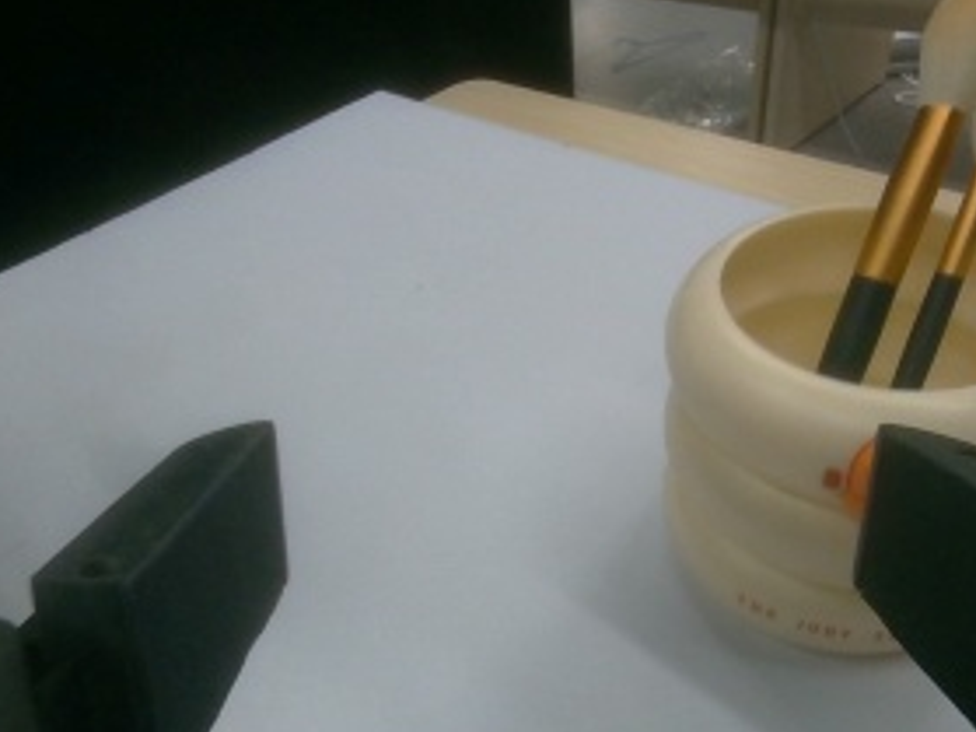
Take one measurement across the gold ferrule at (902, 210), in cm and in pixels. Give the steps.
Real size ≈ 4.6 cm
Edges: (876, 278), (944, 105)
Apparent size = sqrt((944 - 876)^2 + (278 - 105)^2) = 186 px
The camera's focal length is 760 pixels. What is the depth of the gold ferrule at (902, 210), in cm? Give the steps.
Depth = focal length * real size / apparent size = 760 * 4.6 / 186 = 18.8 cm
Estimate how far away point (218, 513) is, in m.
0.079
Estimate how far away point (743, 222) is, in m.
0.402
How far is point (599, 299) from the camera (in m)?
0.366
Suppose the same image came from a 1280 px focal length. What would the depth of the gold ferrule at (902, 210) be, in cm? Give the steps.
Depth = focal length * real size / apparent size = 1280 * 4.6 / 186 = 31.7 cm
